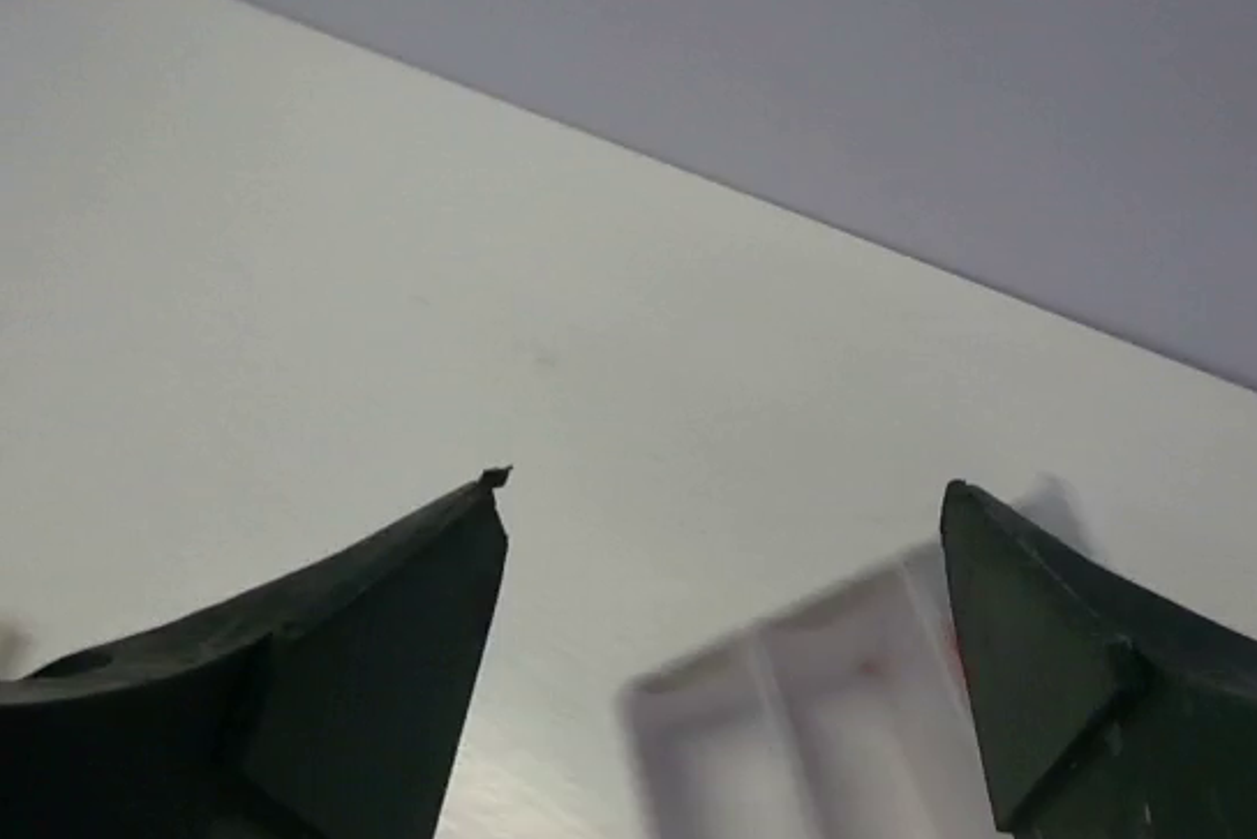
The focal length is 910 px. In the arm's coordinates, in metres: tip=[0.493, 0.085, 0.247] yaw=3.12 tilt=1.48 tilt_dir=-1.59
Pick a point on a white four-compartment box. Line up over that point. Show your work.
White four-compartment box: pixel (809, 763)
Spot straight below the gripper: (752, 788)
Gap right in the image: about 0.022 m
Gap up in the image: about 0.008 m
Image right, in the arm's axes = (cos(yaw), sin(yaw)) = (cos(3.12), sin(3.12)) = (-1.000, 0.022)
Image up, in the arm's axes = (-sin(yaw), cos(yaw)) = (-0.022, -1.000)
Move = gap right * image right + gap up * image up = 0.022 * (-1.000, 0.022) + 0.008 * (-0.022, -1.000) = (-0.022, -0.008) m
Target = tip + move = (0.493, 0.085) + (-0.022, -0.008) = (0.471, 0.077) m
Length of the move = sqrt((-0.022)^2 + (-0.008)^2) = 0.023 m
Lined up before the move (within 0.02 m)? 0.023 >= 0.02, so no
